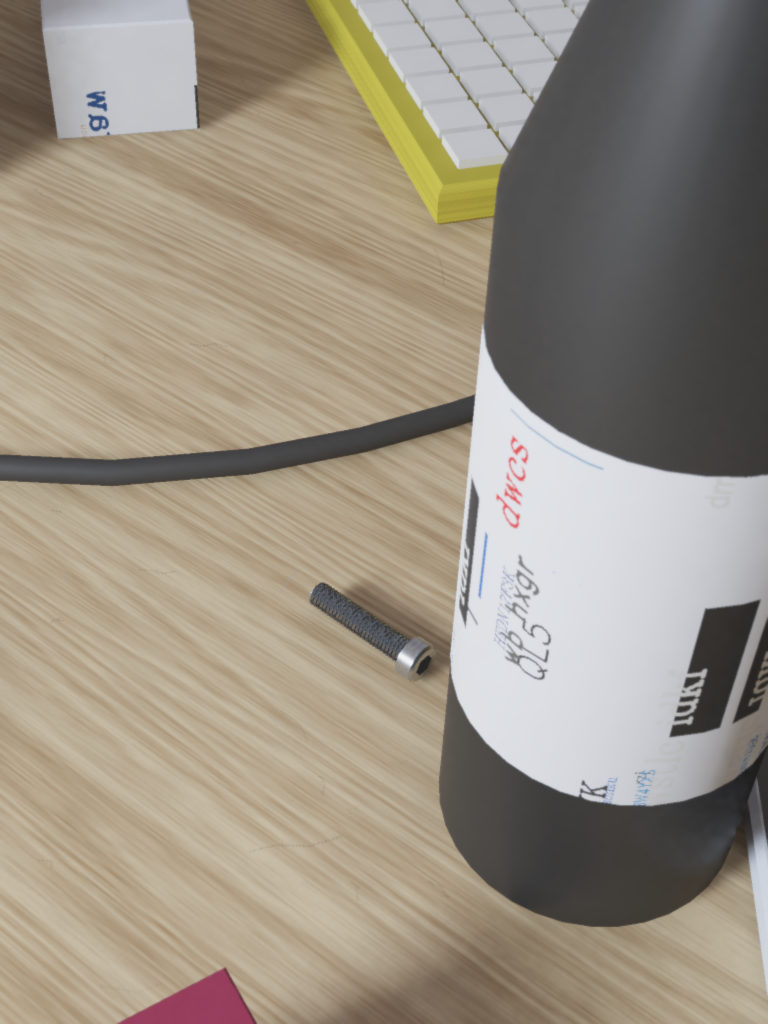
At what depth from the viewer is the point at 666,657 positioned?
21.1 centimetres

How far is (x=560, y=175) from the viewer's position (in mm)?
176

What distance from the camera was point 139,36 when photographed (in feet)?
1.467

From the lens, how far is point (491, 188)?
43.1 cm

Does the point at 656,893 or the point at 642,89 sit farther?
the point at 656,893

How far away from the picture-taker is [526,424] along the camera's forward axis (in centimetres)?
19.7

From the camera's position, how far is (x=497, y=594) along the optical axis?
0.223 meters

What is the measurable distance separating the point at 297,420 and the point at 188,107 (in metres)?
0.153

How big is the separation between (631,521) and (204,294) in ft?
0.781

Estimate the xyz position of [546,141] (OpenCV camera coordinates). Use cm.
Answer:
(2.1, -4.7, 17.9)

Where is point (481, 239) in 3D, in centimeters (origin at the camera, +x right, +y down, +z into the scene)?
(3.0, -8.3, 43.2)

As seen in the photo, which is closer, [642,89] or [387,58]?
[642,89]

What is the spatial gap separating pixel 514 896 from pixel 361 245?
0.223 m

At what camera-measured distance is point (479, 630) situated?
0.766ft

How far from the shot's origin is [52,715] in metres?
0.298

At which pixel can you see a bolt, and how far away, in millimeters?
(376,632), 308 millimeters

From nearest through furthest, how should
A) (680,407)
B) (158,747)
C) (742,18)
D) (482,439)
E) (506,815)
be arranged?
(742,18)
(680,407)
(482,439)
(506,815)
(158,747)

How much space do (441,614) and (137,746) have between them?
0.075 m
